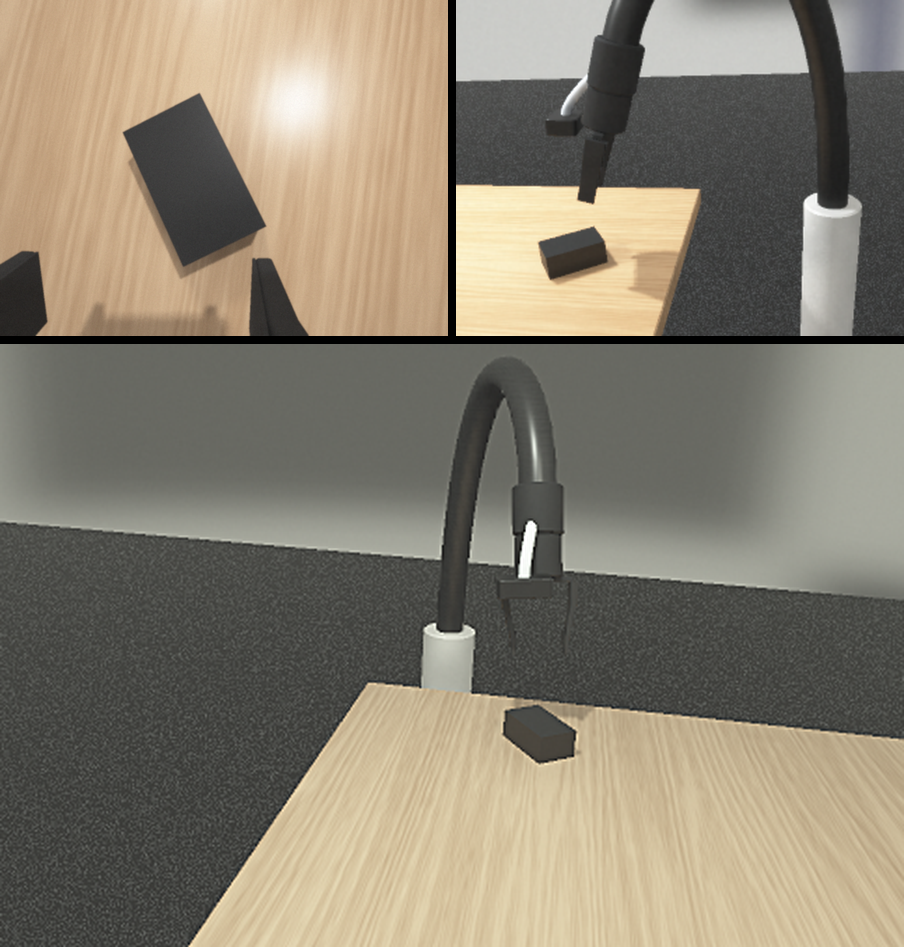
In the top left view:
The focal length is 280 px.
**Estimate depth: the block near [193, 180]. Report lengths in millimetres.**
158 millimetres.

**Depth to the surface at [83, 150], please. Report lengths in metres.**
0.203 metres.

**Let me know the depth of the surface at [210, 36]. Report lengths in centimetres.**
20.3 centimetres.

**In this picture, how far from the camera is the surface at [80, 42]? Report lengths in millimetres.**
212 millimetres.

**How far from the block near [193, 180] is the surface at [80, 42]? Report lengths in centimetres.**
15.0 centimetres.

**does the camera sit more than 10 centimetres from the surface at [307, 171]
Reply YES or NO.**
YES.

